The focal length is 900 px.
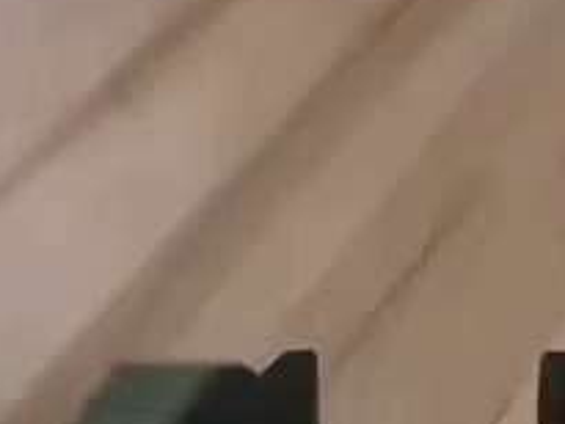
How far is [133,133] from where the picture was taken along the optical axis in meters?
0.275

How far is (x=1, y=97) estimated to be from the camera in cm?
25.7

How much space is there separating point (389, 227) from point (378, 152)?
2.7cm

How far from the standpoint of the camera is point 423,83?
33.1cm

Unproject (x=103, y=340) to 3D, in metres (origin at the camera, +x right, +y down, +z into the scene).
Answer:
(-0.051, 0.037, 0.262)

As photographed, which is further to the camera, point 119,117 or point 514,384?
point 514,384

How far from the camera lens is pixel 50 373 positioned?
0.832 ft

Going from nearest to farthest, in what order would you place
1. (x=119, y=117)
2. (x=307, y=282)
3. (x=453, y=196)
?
(x=119, y=117) < (x=307, y=282) < (x=453, y=196)

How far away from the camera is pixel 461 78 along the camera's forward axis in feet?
1.116

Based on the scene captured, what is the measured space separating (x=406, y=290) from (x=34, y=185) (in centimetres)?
13.2

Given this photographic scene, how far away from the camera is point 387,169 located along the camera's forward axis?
12.52 inches

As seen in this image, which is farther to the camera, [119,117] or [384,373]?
[384,373]

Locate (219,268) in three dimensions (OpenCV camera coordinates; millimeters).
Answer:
(-19, 18, 282)

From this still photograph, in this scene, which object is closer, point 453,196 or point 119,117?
point 119,117

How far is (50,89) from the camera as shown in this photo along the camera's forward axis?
26.5 centimetres

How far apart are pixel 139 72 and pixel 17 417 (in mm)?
108

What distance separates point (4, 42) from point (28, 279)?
0.222ft

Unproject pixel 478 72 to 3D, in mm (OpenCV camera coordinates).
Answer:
(76, -54, 344)

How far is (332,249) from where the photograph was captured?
303mm

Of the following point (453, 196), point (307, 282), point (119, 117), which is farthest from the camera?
point (453, 196)

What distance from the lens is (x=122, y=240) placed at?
0.269m

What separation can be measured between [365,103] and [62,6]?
0.108m

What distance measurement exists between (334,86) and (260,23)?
3.4 centimetres
